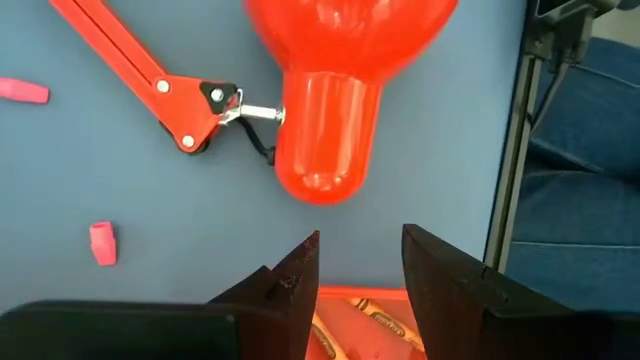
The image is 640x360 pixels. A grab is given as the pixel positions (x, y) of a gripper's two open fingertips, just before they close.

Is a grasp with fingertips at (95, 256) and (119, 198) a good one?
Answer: No

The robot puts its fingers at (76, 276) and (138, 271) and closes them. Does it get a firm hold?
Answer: No

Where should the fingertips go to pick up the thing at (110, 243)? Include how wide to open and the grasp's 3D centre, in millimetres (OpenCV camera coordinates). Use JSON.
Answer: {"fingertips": [[75, 245], [137, 240]], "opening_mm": 32, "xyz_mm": [-126, 35, 186]}

